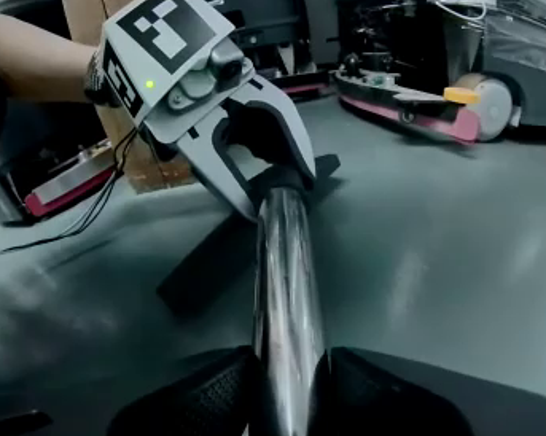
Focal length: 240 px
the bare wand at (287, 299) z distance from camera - 4.0 inches
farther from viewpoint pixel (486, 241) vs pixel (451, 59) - Pixel (451, 59)
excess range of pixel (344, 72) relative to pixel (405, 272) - 18.7 inches
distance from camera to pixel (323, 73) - 31.6 inches
